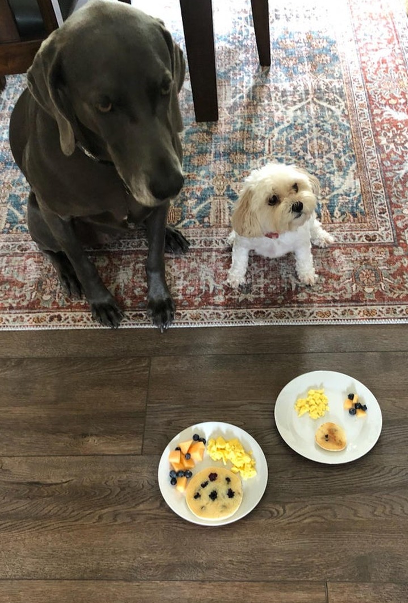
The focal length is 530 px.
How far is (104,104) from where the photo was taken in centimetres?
104

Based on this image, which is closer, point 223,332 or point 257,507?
point 257,507

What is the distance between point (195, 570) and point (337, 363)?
64 centimetres

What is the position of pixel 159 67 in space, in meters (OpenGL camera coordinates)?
(-0.09, 0.46, -1.04)

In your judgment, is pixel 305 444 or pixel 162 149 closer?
pixel 162 149

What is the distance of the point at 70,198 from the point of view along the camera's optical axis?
1.29 meters

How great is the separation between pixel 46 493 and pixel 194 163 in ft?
3.91

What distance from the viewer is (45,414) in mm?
1480

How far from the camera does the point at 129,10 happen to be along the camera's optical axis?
1059 mm

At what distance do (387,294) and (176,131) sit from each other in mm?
764

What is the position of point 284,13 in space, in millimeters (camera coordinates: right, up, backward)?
(354, 1257, -2313)

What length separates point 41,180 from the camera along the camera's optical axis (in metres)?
1.29

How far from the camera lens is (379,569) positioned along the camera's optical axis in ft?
3.93

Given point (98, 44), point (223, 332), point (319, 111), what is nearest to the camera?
point (98, 44)

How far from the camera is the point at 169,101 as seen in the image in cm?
113

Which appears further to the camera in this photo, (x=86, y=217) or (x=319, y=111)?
(x=319, y=111)

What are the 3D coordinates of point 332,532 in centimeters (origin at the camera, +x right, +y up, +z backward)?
(30, -54, -126)

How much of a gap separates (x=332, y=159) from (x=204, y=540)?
1.30 meters

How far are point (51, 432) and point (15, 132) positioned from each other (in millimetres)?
826

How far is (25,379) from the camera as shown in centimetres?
154

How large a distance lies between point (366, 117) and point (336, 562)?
1.48m

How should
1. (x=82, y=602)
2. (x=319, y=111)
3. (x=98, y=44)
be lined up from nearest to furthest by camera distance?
(x=98, y=44)
(x=82, y=602)
(x=319, y=111)

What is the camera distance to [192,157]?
194cm
